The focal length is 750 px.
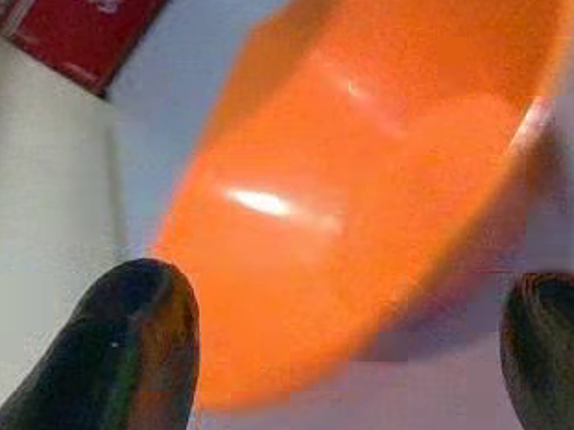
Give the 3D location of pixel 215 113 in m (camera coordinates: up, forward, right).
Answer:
(0.044, 0.326, -0.031)

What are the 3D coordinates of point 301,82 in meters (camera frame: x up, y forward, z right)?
(0.056, 0.319, 0.006)

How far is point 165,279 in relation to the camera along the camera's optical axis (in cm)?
9.1

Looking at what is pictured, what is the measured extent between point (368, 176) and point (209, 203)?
0.066 meters

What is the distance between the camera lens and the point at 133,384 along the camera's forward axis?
7.0cm

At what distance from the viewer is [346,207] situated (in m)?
0.302

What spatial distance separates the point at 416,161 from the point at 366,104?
0.039m

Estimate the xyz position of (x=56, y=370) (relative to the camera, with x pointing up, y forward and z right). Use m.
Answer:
(-0.015, 0.071, -0.022)

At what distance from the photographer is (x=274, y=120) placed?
0.320m

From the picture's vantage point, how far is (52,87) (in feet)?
2.267

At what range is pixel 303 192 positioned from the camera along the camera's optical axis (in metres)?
0.312

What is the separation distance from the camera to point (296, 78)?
320 mm

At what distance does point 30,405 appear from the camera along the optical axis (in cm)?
6.7

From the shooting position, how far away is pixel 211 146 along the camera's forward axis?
0.322 meters
